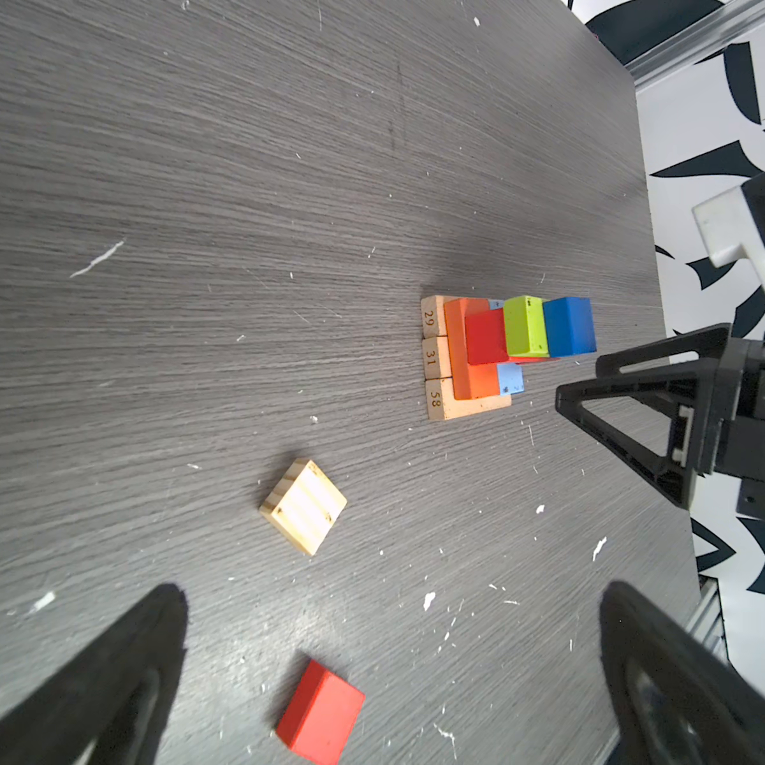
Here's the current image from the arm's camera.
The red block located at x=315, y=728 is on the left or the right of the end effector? Confirmed: left.
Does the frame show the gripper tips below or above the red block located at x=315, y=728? In the frame, the gripper tips are above the red block located at x=315, y=728.
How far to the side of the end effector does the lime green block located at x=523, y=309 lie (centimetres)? It comes to 8cm right.
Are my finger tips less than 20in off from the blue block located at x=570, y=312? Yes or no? yes
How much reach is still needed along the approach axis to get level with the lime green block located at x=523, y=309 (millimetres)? Roughly 156mm ahead of the tips.
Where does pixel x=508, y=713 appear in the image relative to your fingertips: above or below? In the image, pixel x=508, y=713 is below the fingertips.
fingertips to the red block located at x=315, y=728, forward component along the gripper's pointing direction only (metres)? The red block located at x=315, y=728: 0.04m.
